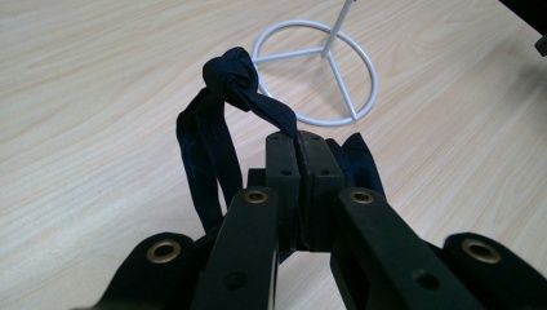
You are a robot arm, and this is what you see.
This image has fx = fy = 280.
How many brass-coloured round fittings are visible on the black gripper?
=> Four fittings
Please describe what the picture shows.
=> A black robotic gripper holds a knotted dark navy fabric strap above a pale wood-grain surface, with the circular base of a white wire stand behind it.
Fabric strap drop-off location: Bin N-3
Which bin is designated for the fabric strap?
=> The fabric strap is designated for Bin N-3.
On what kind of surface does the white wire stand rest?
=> It rests on a light surface with a wood-grain pattern.
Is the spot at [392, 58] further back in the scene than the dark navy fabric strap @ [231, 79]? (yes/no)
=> yes
